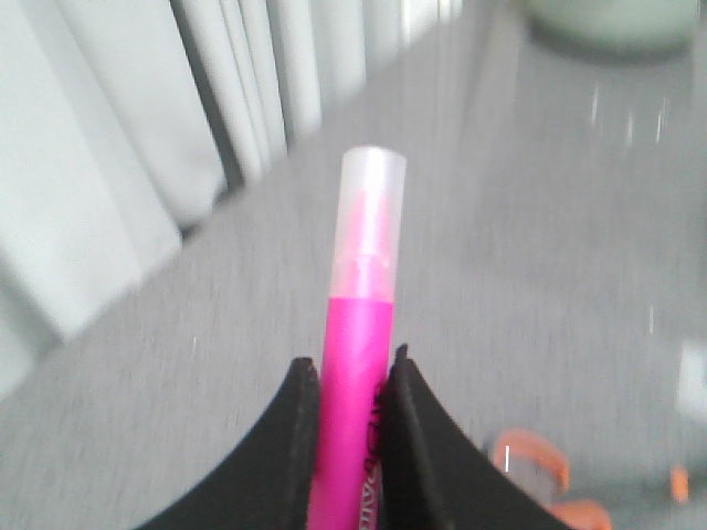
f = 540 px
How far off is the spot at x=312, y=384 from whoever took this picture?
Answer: 98 millimetres
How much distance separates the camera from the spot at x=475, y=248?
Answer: 479 millimetres
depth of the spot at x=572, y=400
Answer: 359 millimetres
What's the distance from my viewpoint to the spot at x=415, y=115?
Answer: 668 millimetres
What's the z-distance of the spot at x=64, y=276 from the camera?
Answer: 409 millimetres
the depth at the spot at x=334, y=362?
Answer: 111 millimetres
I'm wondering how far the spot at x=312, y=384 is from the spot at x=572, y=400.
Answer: 311 millimetres
